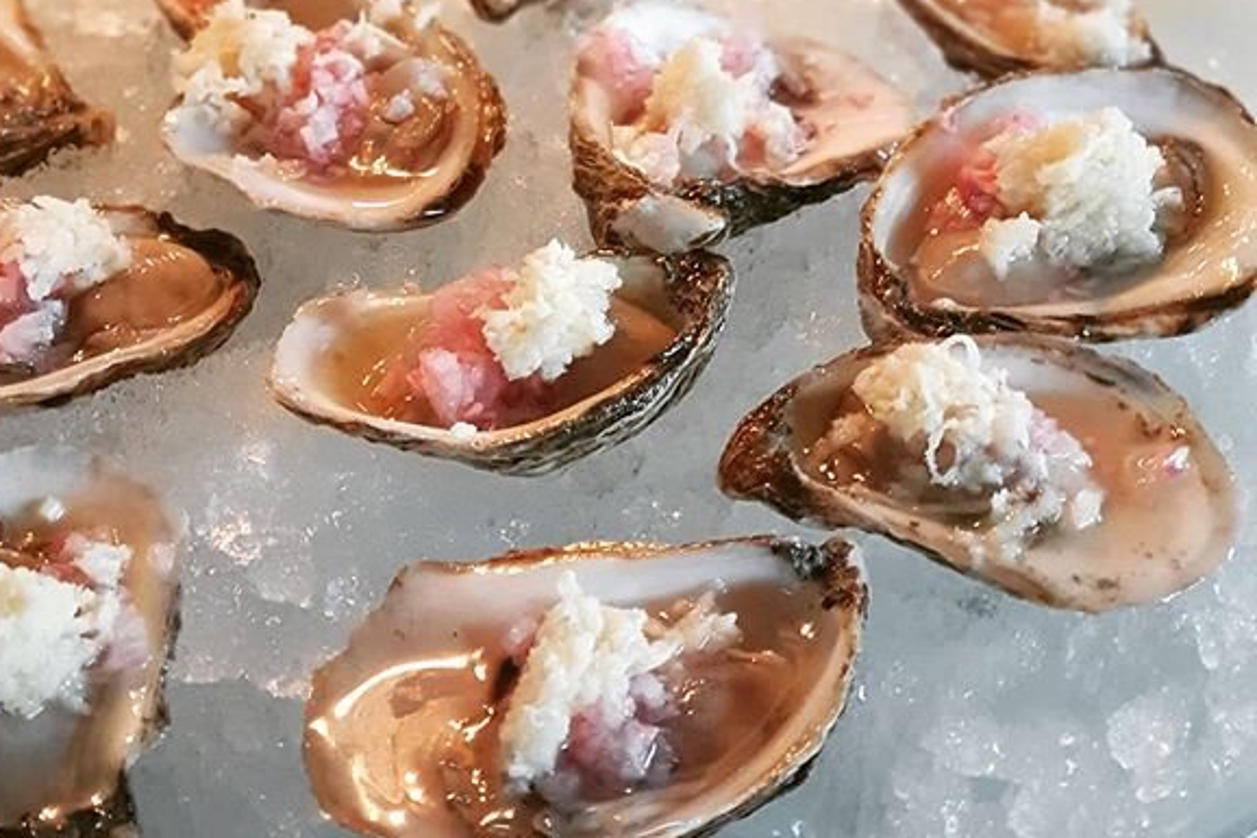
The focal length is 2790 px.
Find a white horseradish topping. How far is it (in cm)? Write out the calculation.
Location: (977, 434)
Endpoints: (873, 362), (1099, 516)
Span in pixels = sqrt((1099 - 873)**2 + (516 - 362)**2) = 273 px
Actual span ~ 4.0 cm
Depth = focal length * actual span / span in pixels = 2790 * 4.0 / 273 = 40.9 cm
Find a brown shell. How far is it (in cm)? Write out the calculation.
Location: (518, 567)
Endpoints: (305, 749), (857, 641)
Span in pixels = sqrt((857 - 305)**2 + (749 - 641)**2) = 562 px
Actual span ~ 8.0 cm
Depth = focal length * actual span / span in pixels = 2790 * 8.0 / 562 = 39.7 cm
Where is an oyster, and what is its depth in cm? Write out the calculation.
Location: (466, 682)
Endpoints: (305, 756), (857, 643)
Span in pixels = sqrt((857 - 305)**2 + (756 - 643)**2) = 563 px
Actual span ~ 8.0 cm
Depth = focal length * actual span / span in pixels = 2790 * 8.0 / 563 = 39.6 cm
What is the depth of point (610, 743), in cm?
38.4
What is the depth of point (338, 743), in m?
0.390
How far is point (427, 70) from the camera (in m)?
0.480
